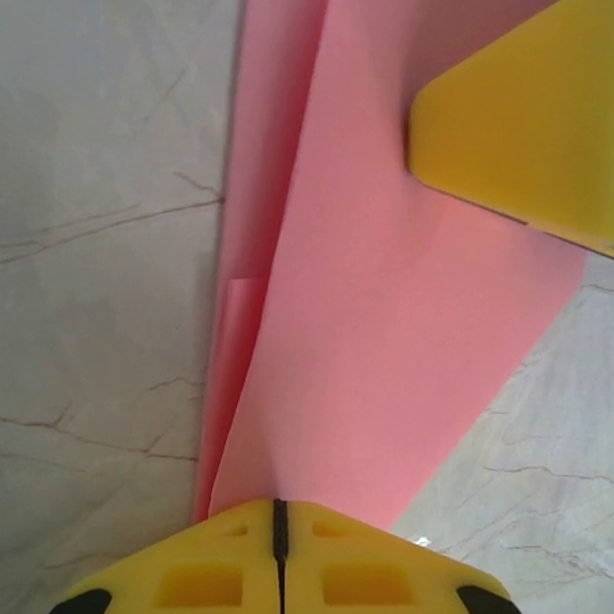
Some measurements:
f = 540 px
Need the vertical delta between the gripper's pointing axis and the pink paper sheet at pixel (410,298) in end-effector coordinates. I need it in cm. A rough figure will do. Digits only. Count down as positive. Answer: -3
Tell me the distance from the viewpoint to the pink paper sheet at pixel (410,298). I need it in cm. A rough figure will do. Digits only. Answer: 10
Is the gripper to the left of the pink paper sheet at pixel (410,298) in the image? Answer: yes
